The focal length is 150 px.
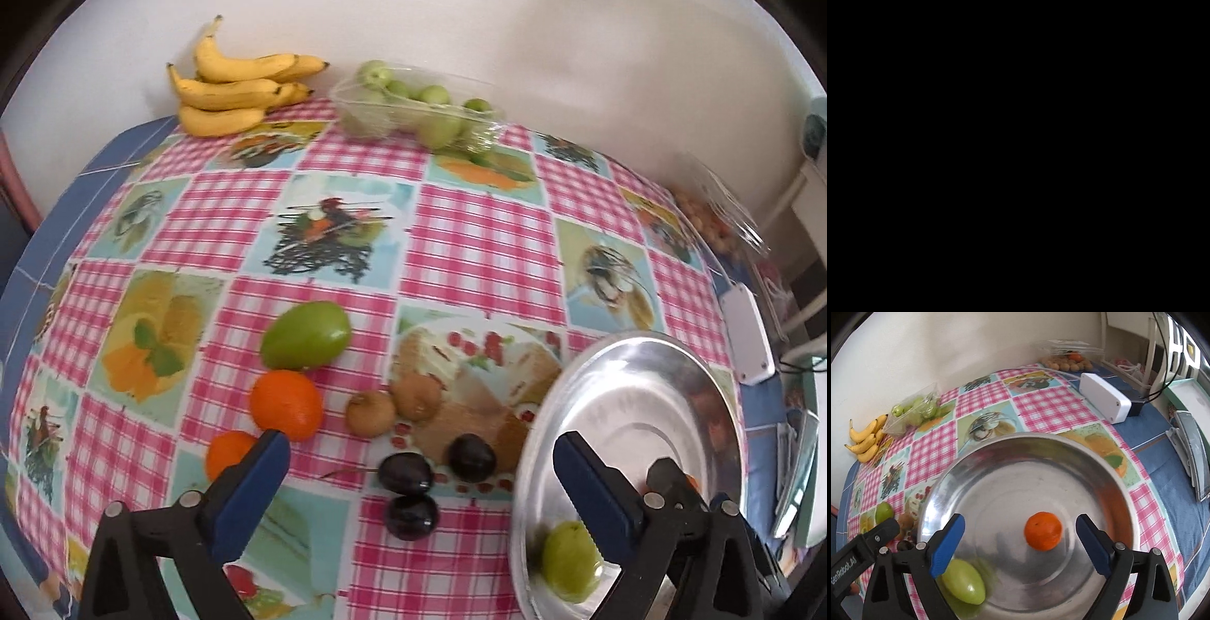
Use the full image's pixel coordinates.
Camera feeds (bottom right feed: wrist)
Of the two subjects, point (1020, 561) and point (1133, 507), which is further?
point (1020, 561)

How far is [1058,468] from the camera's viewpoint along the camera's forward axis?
0.175 metres

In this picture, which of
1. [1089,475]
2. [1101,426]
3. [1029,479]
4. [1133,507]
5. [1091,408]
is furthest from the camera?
[1091,408]

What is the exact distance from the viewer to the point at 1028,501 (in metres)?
0.165

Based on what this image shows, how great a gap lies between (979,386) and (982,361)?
96 mm

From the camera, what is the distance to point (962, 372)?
0.363 meters

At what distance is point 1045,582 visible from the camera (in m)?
0.113

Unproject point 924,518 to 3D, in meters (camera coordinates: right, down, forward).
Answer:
(-0.114, 0.061, 0.139)

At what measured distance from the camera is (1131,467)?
0.162 m

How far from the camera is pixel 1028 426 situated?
231 millimetres

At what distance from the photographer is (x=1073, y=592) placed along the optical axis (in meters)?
0.100

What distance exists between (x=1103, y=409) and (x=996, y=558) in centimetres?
27.6

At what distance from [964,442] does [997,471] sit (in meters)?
0.094

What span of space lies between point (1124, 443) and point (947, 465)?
281 millimetres

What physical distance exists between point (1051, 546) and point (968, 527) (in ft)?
0.333

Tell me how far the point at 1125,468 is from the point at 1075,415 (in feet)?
0.397

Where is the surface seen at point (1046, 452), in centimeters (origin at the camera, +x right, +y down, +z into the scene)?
(3.2, -1.6, 17.7)

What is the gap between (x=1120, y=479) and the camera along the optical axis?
0.124m

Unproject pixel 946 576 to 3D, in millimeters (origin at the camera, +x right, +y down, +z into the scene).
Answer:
(-72, 107, 99)

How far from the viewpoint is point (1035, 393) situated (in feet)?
0.914

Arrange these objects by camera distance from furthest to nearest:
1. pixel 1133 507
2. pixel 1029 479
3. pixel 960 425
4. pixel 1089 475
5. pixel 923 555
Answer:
pixel 960 425 > pixel 1029 479 > pixel 1089 475 > pixel 1133 507 > pixel 923 555

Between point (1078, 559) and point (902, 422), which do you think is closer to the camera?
point (1078, 559)

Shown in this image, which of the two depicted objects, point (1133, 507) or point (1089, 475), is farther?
point (1089, 475)
